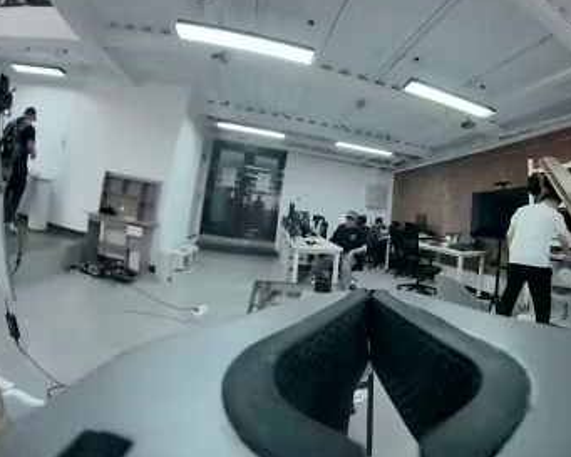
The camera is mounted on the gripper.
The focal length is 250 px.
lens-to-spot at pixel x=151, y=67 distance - 3.34 m
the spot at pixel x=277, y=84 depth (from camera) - 3.32 m
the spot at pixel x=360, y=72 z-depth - 2.56 m
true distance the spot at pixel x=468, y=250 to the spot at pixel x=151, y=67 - 5.76 m
